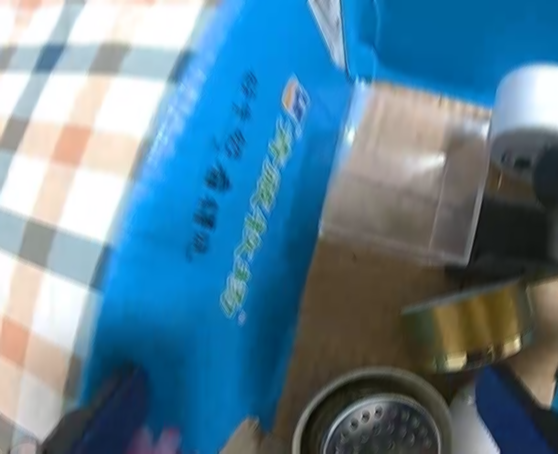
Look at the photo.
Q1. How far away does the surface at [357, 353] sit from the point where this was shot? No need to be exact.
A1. approx. 19 centimetres

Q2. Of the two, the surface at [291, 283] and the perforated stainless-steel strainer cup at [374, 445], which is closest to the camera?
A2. the perforated stainless-steel strainer cup at [374, 445]

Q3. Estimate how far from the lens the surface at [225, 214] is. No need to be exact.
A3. approx. 14 centimetres

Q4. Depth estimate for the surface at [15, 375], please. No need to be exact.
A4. approx. 22 centimetres

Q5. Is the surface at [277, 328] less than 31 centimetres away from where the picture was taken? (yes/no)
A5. yes

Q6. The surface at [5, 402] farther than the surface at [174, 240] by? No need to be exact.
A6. approx. 9 centimetres

